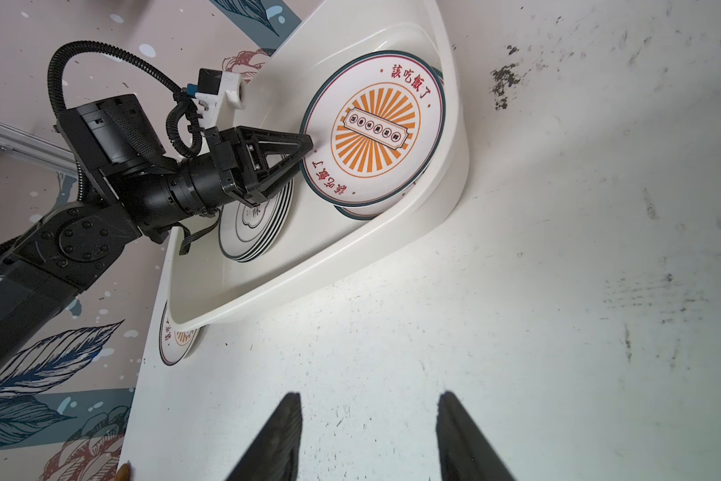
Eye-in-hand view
Query: Check the distance from my fingertips to the cream plastic bin @ (380, 12). I need it in inches. Number only.
Result: 16.5
